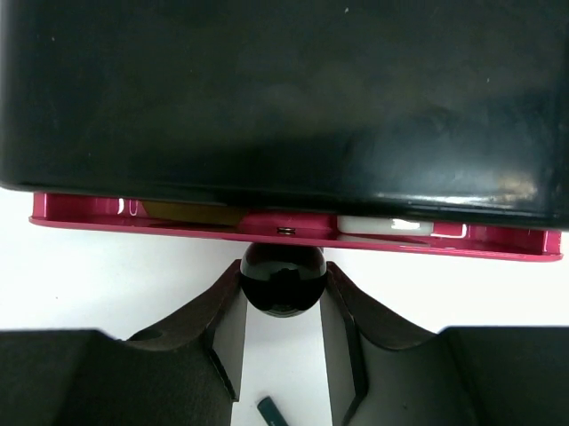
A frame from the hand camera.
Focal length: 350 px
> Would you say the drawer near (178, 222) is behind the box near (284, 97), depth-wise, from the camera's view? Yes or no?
yes
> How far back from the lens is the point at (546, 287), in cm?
26.3 centimeters
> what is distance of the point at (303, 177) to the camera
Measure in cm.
9.1 centimeters
